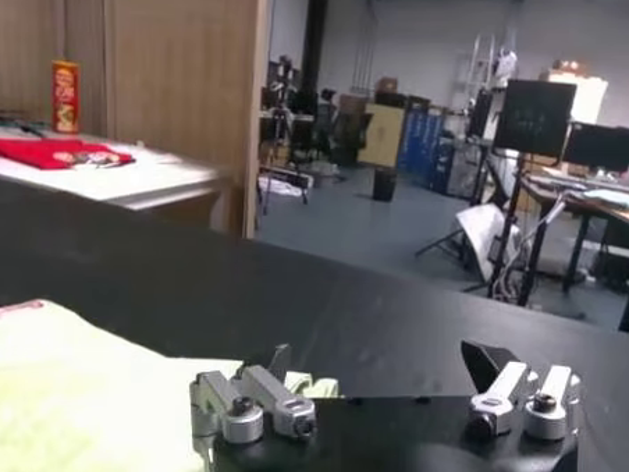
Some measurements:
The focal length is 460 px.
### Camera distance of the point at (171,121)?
160.0 cm

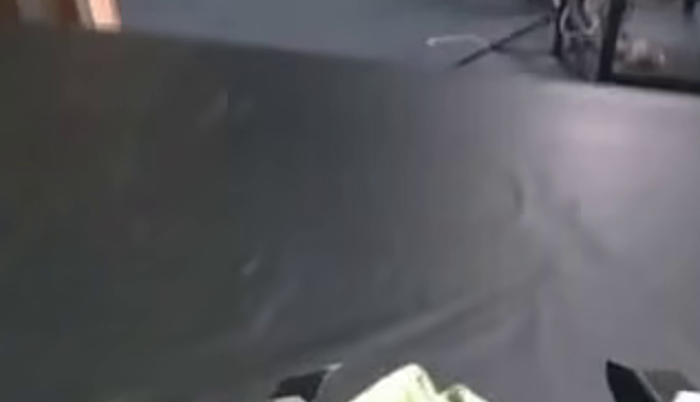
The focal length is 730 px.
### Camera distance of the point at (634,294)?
31.5 cm

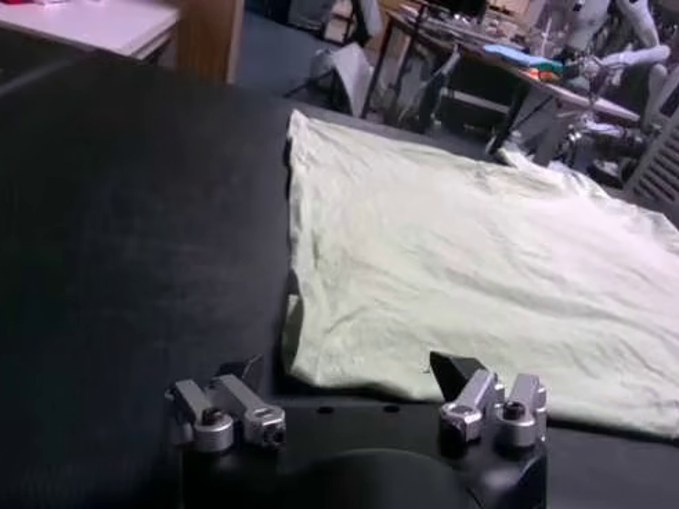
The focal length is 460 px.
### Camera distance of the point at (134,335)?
23.5 cm

